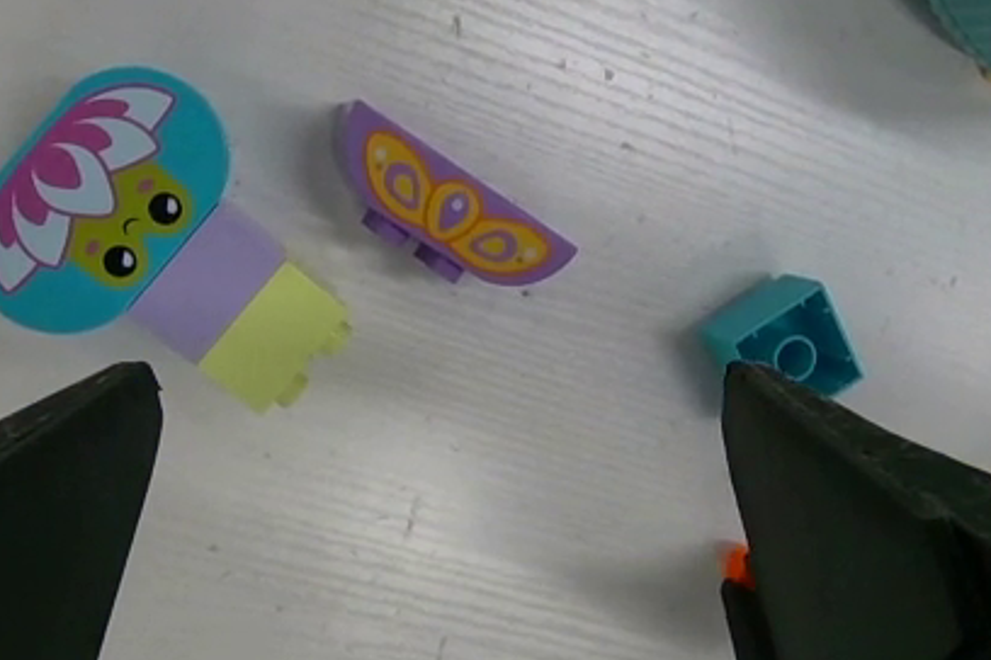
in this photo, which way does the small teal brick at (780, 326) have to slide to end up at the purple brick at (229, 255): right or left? left
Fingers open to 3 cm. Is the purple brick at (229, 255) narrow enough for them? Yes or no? yes
